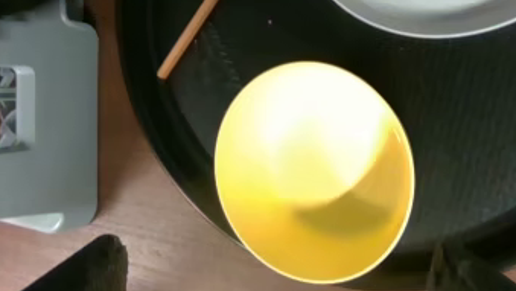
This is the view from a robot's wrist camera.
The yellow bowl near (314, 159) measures 12 centimetres across.
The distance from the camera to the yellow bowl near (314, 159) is 30 centimetres.
